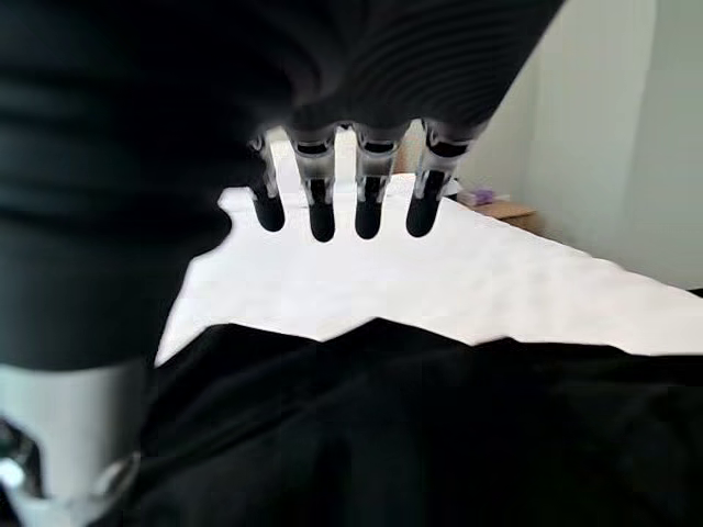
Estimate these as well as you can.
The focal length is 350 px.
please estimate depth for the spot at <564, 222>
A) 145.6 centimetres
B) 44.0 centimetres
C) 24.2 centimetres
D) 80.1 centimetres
A) 145.6 centimetres
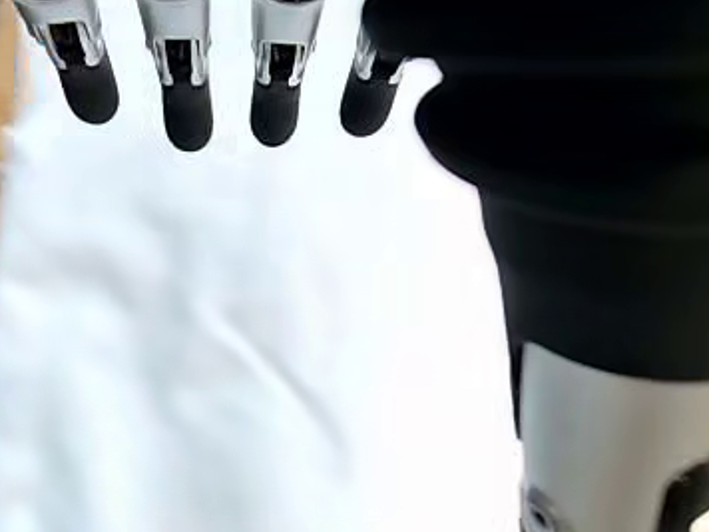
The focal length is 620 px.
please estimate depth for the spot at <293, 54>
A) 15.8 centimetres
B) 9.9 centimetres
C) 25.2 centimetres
A) 15.8 centimetres
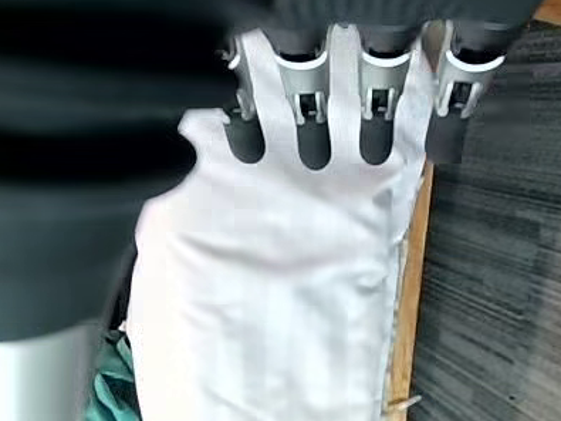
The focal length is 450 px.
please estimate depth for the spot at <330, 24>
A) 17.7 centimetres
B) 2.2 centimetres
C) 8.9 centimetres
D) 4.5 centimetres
C) 8.9 centimetres
